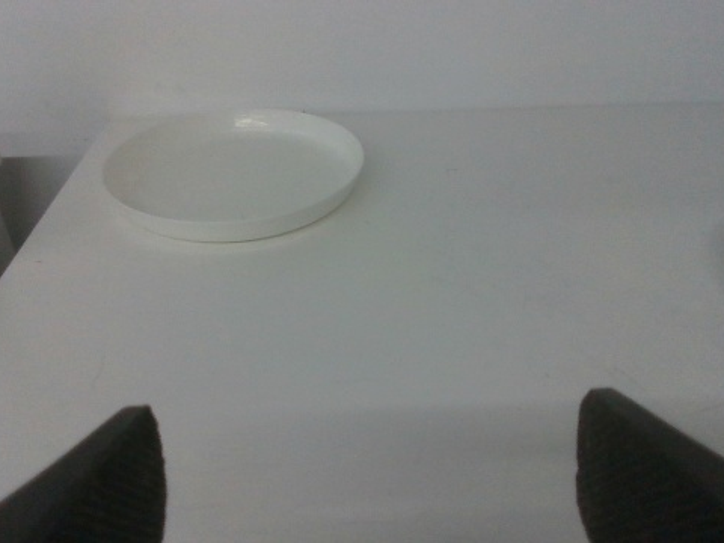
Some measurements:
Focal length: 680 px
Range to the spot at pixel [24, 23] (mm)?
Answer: 573 mm
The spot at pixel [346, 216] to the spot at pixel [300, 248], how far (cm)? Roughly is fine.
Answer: 5 cm
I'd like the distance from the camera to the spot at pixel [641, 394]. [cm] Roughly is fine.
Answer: 32 cm
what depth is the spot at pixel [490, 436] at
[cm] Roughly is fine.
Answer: 30 cm
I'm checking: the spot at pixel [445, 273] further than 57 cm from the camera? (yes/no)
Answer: no
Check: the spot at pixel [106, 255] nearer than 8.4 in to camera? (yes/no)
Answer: no
